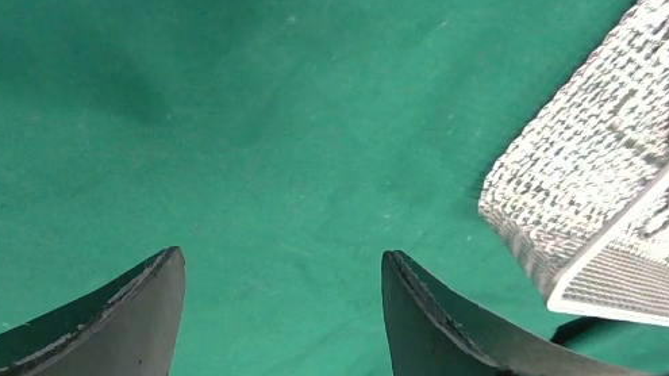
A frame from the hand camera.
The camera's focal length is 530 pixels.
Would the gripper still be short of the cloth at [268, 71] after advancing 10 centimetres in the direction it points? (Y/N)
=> N
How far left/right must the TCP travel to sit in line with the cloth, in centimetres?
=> It's 0.8 centimetres left.
